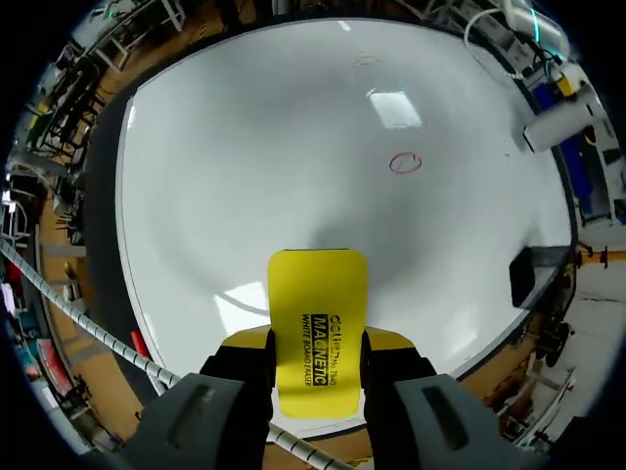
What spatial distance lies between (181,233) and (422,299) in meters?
0.252

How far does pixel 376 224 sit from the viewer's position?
185 mm

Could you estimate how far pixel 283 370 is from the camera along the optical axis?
88 millimetres

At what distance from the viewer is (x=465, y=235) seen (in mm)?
189

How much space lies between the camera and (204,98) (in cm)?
18.6

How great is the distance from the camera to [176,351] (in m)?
0.166

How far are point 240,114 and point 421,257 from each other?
24.4 centimetres

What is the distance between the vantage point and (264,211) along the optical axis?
0.593 ft

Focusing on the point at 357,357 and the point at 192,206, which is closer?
the point at 357,357

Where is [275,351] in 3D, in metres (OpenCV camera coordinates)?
(-0.021, 0.054, 0.089)

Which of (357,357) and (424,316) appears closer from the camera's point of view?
(357,357)

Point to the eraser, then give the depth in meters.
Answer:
(315,324), 0.091 meters

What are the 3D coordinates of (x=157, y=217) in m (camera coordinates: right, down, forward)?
(-0.176, -0.024, 0.175)

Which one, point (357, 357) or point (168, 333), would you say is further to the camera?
point (168, 333)

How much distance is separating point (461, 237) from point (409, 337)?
0.398 ft

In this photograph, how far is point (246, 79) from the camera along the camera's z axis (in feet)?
0.622

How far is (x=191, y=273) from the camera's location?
0.569 feet

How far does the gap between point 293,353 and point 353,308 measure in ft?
0.120
